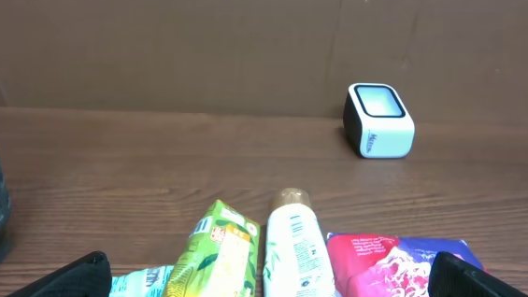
### In the real world, how wide is the small white box-shaped scanner, in inches? Number only.
4.4

### What's the distance to the small white box-shaped scanner from the camera position, in inches? Number only.
18.9

